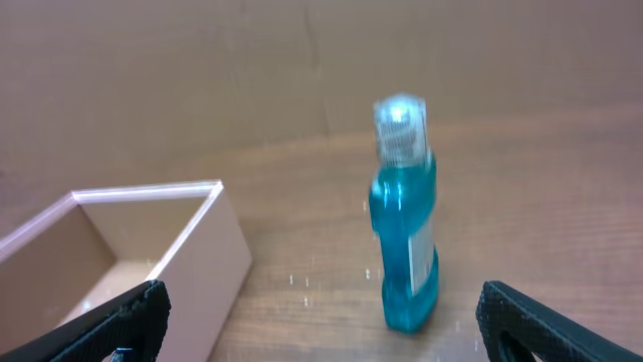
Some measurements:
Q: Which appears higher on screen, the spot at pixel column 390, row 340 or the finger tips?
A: The finger tips
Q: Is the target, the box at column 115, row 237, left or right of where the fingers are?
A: Left
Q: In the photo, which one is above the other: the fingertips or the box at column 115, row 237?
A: The box at column 115, row 237
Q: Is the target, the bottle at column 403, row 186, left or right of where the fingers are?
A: Right
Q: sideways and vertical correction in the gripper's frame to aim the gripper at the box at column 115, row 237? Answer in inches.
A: Left by 9.4 inches, then down by 5.8 inches
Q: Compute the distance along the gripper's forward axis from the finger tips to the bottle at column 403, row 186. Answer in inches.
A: About 4.0 inches
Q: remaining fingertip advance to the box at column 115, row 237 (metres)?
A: About 0.241 metres
